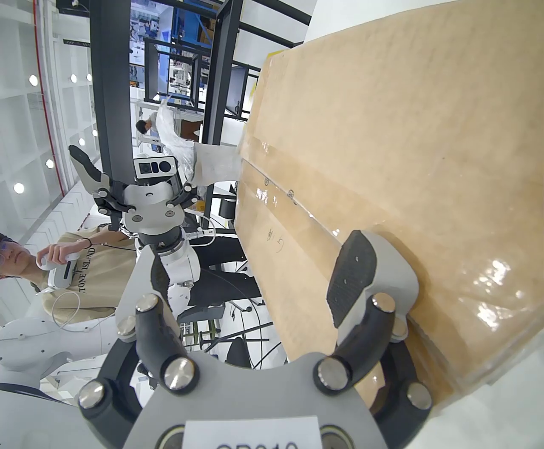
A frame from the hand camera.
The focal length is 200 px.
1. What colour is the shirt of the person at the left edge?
The person's shirt is beige.
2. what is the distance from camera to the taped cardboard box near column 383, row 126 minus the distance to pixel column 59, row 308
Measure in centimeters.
-62.8
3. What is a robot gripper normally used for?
Grasping and moving objects
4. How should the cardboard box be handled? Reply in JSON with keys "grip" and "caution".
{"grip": "Hold it by opposite sides with steady, even pressure", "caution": "Avoid squeezing hard enough to crush the cardboard or tear the tape"}
